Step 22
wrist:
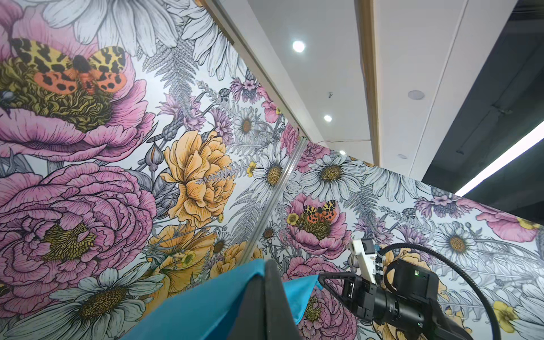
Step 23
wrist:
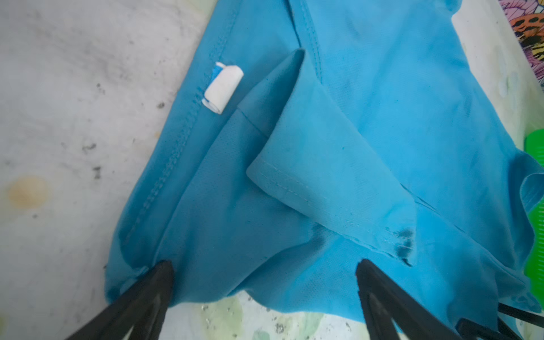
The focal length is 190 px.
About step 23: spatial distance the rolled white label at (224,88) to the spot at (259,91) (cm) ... 2.1
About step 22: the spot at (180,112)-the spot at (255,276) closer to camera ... spot at (255,276)
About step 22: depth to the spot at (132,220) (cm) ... 53.8
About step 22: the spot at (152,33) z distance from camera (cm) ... 42.9
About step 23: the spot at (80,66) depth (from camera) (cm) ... 8.5
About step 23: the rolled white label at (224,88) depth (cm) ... 11.0
